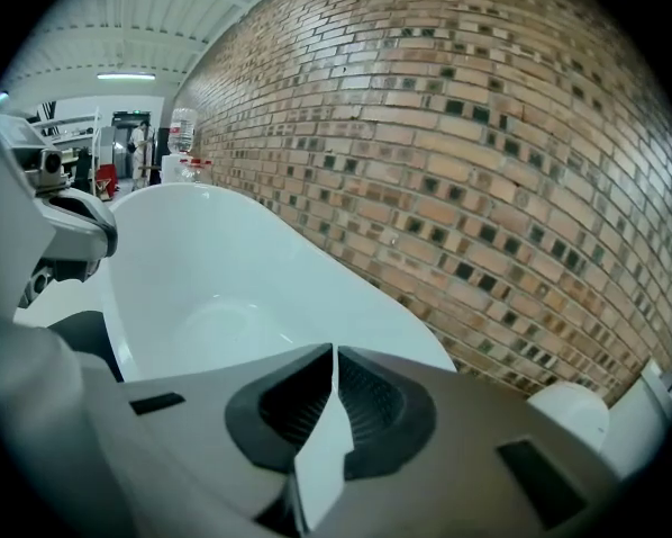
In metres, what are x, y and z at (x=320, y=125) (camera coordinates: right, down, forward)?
(-0.054, -0.517, 0.497)

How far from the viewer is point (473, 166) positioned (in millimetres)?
317

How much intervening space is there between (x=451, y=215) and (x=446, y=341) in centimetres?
39.7

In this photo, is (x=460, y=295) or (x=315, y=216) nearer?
(x=460, y=295)

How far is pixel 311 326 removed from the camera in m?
0.641

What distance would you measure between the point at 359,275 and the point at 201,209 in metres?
0.776

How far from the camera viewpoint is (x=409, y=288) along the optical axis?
0.512 metres

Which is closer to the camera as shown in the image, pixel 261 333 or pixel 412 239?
pixel 412 239

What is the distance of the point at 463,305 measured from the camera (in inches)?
16.99

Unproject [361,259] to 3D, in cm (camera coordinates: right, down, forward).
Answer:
(8.7, -3.3, 57.6)

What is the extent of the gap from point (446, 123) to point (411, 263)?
0.411 metres

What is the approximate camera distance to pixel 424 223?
0.435m

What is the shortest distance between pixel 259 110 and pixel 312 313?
40.28 inches

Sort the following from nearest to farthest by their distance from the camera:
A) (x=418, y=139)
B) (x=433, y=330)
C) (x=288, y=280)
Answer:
(x=418, y=139) → (x=433, y=330) → (x=288, y=280)

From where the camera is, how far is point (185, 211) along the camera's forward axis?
60.3 centimetres

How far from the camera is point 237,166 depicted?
82.5 cm

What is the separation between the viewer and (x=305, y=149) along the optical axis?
1.849 ft

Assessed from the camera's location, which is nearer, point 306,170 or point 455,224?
point 455,224

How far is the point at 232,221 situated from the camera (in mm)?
712

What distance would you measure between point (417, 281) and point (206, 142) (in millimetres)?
1823

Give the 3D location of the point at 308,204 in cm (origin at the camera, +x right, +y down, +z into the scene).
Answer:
(-10.7, -25.2, 63.0)

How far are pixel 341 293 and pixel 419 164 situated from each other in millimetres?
457

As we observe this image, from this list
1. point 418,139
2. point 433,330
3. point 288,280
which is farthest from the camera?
point 288,280
